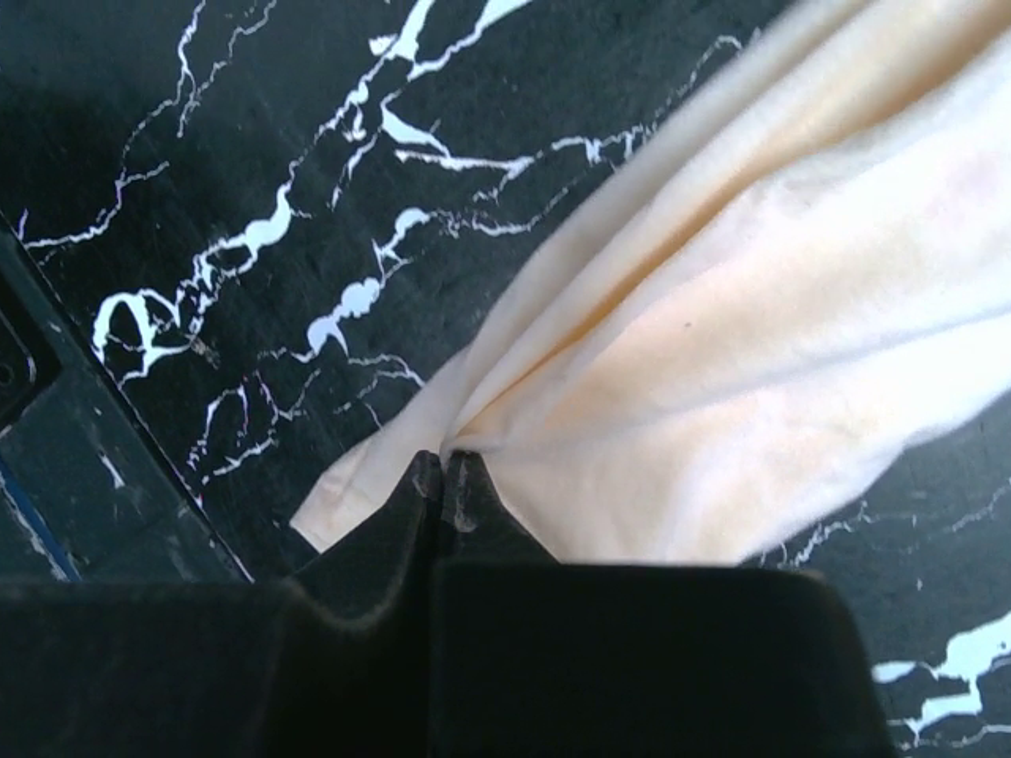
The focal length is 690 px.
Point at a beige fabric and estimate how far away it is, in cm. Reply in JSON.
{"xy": [864, 236], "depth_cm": 14.3}
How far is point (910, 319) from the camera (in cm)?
14.6
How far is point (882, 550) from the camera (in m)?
0.167
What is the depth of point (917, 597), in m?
0.167
